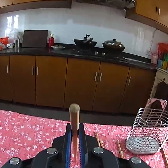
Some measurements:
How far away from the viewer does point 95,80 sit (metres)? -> 1.435 metres
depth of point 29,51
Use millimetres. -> 1367 millimetres
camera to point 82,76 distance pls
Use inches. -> 55.5 inches
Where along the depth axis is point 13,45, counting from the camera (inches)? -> 65.5 inches
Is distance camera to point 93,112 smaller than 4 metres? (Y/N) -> Y
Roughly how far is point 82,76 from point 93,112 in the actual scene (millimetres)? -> 546 millimetres
